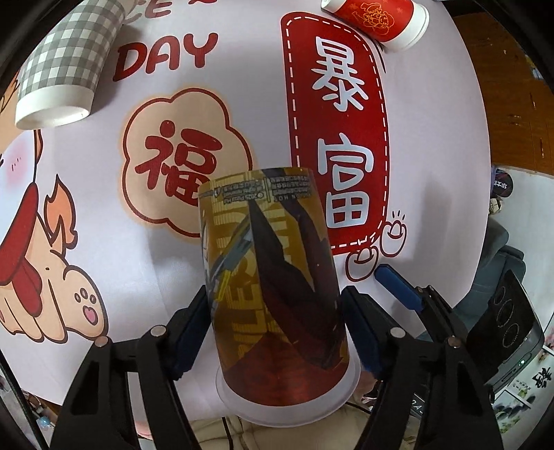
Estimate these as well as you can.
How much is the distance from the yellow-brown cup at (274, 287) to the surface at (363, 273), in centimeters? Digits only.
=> 13.6
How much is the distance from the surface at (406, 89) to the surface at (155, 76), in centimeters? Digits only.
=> 22.7
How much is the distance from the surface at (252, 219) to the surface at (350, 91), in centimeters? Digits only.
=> 14.1
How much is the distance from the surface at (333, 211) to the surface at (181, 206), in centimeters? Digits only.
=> 10.5
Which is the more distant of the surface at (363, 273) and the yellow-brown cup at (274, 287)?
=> surface at (363, 273)
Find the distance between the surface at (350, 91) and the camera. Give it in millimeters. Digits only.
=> 134
